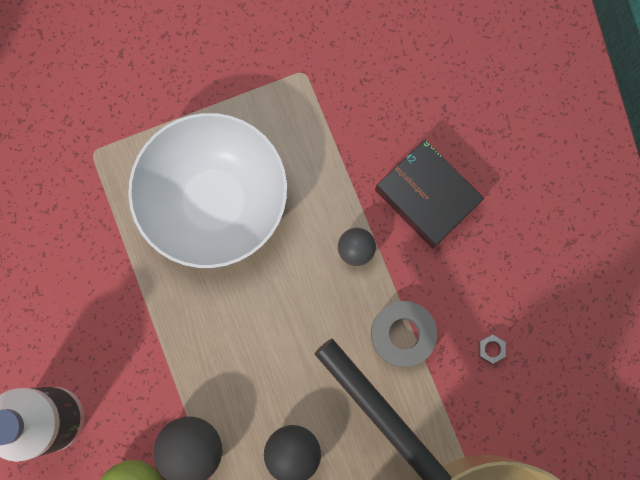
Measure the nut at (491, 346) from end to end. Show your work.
Physical span: about 2.8 cm
Endpoints: (491, 335), (491, 363)
Span in pixels = 363 - 335 = 28 px
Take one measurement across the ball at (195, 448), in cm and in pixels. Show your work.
Physical span: about 6.4 cm
Endpoints: (154, 448), (221, 448)
Span in pixels = 221 - 154 = 67 px
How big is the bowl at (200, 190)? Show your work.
Physical span: about 15.9 cm
Endpoints: (129, 190), (286, 190)
Span in pixels = 286 - 129 = 157 px
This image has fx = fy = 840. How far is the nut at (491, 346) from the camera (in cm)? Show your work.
Depth = focal length * physical span / span in pixels = 840 * 2.8 / 28 = 84.0 cm
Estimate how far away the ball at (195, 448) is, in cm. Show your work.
Depth = focal length * physical span / span in pixels = 840 * 6.4 / 67 = 80.2 cm
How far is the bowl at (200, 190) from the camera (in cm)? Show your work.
Depth = focal length * physical span / span in pixels = 840 * 15.9 / 157 = 85.1 cm
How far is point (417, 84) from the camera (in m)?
0.920
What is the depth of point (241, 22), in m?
0.931
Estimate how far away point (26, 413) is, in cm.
74.6
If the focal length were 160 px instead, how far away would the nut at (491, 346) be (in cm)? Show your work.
Depth = focal length * physical span / span in pixels = 160 * 2.8 / 28 = 16.0 cm
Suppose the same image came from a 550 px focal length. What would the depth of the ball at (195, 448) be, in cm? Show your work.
Depth = focal length * physical span / span in pixels = 550 * 6.4 / 67 = 52.5 cm
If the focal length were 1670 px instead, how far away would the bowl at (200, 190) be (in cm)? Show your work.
Depth = focal length * physical span / span in pixels = 1670 * 15.9 / 157 = 169.1 cm
